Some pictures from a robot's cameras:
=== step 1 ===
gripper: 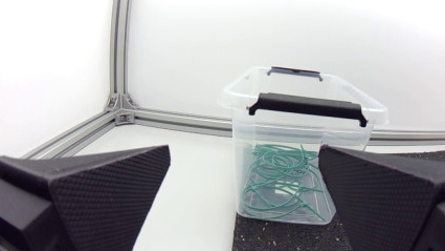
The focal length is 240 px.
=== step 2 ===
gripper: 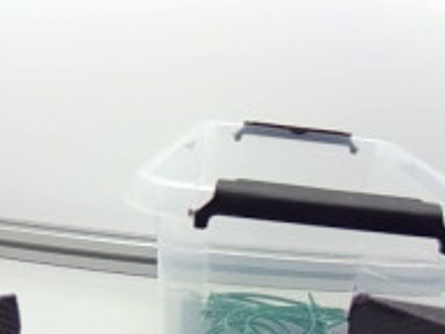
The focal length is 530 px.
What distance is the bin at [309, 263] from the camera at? 0.247 metres.
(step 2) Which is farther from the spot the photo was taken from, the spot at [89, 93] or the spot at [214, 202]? The spot at [89, 93].
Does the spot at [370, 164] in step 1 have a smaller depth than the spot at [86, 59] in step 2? Yep.
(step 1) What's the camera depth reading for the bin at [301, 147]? 0.256 metres.
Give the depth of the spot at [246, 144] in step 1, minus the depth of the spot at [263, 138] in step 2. -0.235 metres.
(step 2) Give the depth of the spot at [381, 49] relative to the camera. 0.604 metres.
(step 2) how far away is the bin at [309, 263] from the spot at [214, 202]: 0.058 metres.
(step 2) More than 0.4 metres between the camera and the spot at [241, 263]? Nope.
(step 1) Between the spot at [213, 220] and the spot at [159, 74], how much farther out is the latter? 0.307 metres.
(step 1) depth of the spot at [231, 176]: 0.440 metres.
